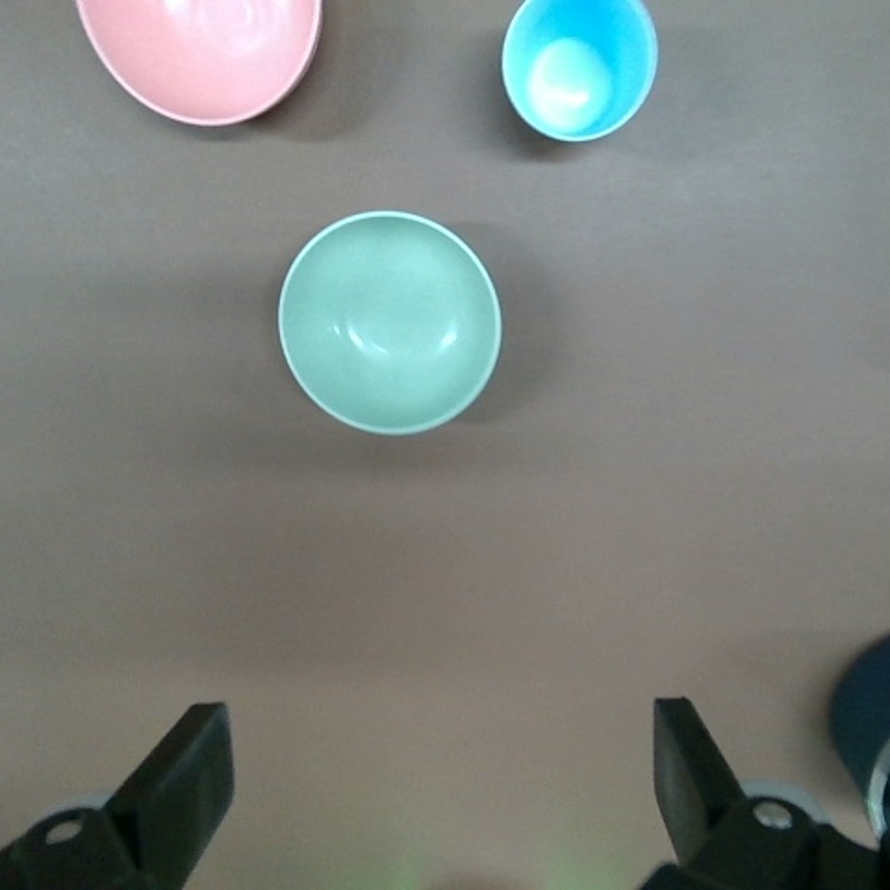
axial distance tip to the blue bowl at (581, 56):
0.302 m
Up/down to aim the gripper at the blue bowl at (581, 56) (camera frame):
up
the blue bowl at (581, 56) L-R distance from jaws:
0.068 m to the right
